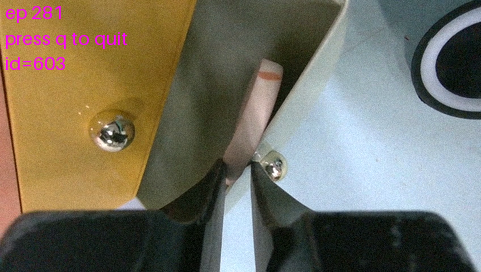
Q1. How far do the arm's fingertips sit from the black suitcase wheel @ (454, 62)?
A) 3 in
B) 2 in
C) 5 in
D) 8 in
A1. C

